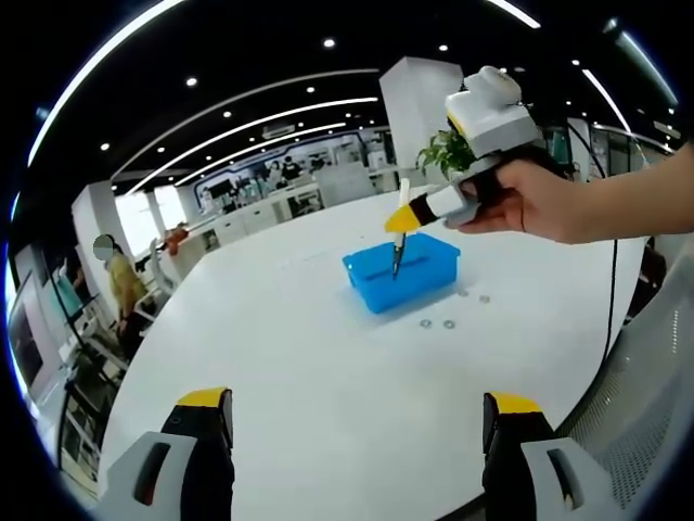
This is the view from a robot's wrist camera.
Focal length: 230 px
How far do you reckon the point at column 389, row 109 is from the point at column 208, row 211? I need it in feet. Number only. 14.6
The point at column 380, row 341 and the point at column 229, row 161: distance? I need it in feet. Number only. 20.0
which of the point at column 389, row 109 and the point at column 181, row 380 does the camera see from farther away point at column 389, row 109
